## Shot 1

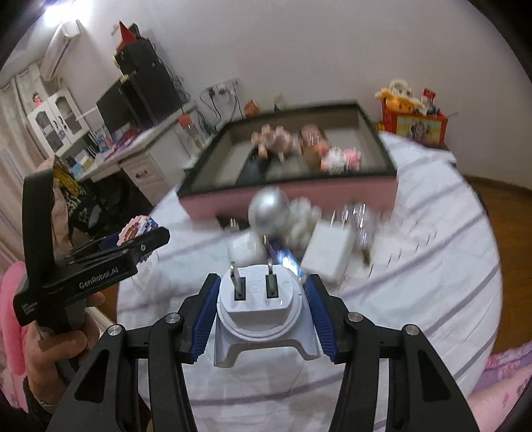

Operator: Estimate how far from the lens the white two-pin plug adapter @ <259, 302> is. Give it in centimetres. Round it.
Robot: 9
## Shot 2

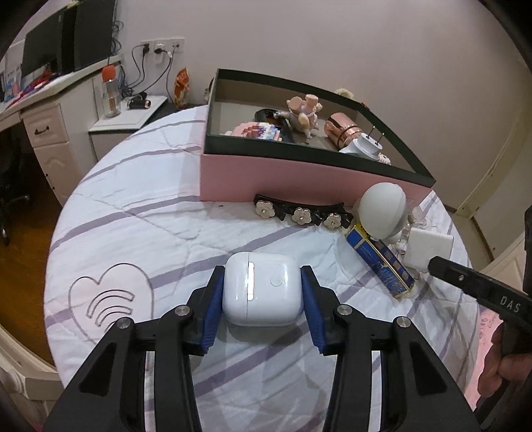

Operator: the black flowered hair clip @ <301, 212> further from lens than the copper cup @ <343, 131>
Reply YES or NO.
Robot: NO.
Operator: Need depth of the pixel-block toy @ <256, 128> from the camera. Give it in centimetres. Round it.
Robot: 19
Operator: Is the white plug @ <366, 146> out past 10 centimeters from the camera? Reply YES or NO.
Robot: YES.
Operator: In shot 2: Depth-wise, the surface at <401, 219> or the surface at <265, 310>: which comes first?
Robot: surface at <265, 310>
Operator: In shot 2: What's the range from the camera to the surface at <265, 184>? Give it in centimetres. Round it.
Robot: 16
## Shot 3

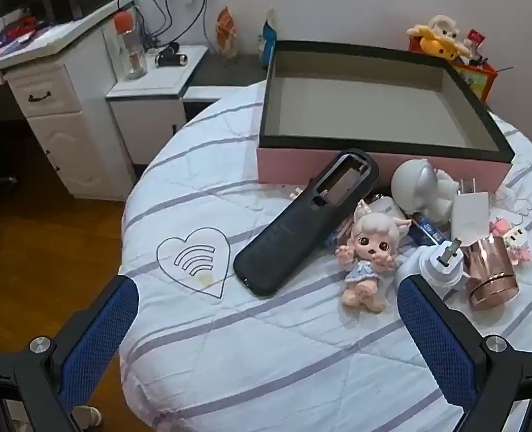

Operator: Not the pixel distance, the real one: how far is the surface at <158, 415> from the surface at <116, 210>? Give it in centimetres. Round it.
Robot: 116
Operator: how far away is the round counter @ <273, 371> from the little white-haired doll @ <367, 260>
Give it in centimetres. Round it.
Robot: 11
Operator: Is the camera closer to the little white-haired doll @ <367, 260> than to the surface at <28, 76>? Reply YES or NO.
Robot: YES.
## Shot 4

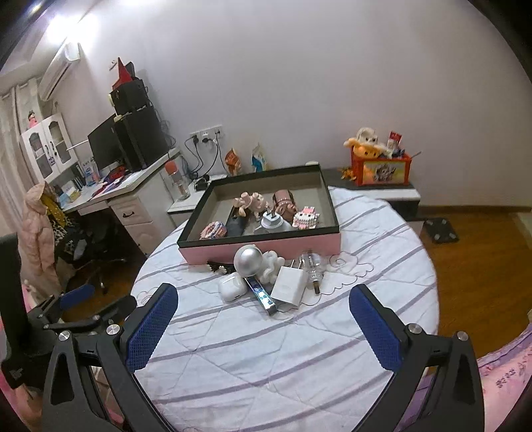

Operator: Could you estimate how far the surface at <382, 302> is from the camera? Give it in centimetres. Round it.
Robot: 23
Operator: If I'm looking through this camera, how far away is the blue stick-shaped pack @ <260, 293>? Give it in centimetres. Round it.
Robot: 28
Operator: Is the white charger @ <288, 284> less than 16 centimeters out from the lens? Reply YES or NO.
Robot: NO.
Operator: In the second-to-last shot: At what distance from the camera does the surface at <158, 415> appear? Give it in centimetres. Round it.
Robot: 20
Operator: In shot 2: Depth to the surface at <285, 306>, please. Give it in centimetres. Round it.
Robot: 10
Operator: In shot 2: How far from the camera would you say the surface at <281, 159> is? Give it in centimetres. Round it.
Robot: 15
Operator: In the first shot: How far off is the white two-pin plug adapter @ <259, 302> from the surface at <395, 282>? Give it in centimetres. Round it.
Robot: 15
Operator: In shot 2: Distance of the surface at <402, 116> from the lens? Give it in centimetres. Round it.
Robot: 106
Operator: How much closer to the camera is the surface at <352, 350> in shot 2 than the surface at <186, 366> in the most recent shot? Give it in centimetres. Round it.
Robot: 17
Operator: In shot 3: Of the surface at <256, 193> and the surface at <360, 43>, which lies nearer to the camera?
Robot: surface at <256, 193>
